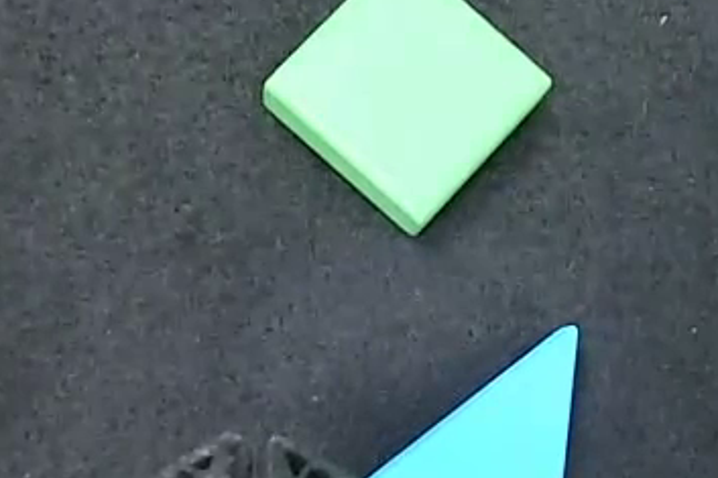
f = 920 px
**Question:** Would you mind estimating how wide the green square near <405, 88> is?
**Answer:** Approximately 3.5 centimetres.

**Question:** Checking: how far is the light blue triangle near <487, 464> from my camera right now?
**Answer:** Approximately 14.9 centimetres.

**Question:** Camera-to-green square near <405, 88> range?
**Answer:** Approximately 15.6 centimetres.

